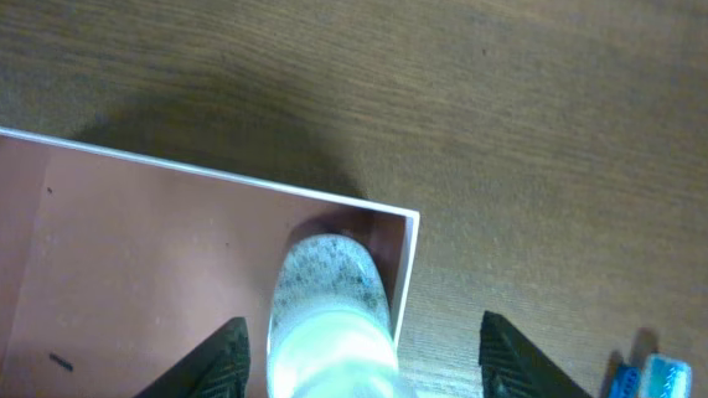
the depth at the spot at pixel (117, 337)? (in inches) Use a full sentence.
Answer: From the viewpoint of this photo, the spot at pixel (117, 337) is 9.1 inches away.
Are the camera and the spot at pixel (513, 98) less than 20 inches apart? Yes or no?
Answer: Yes
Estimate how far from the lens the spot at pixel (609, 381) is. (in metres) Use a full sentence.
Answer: The spot at pixel (609, 381) is at a depth of 0.286 metres.
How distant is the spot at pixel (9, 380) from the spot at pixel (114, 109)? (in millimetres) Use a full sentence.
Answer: The Euclidean distance from the spot at pixel (114, 109) to the spot at pixel (9, 380) measures 162 millimetres.
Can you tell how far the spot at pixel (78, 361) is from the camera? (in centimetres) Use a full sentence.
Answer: The spot at pixel (78, 361) lies at roughly 22.8 centimetres from the camera.
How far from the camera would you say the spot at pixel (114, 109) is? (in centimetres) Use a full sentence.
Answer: Along the camera's viewing axis, the spot at pixel (114, 109) is 23.3 centimetres out.
